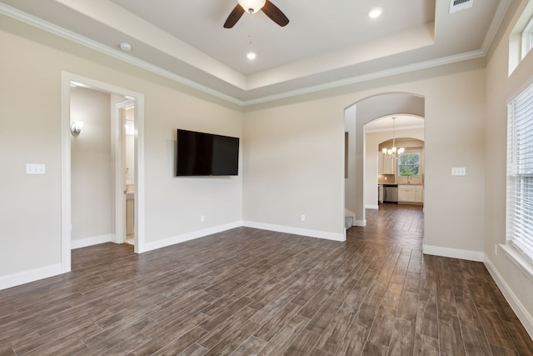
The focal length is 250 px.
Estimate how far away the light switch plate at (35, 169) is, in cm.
283.5
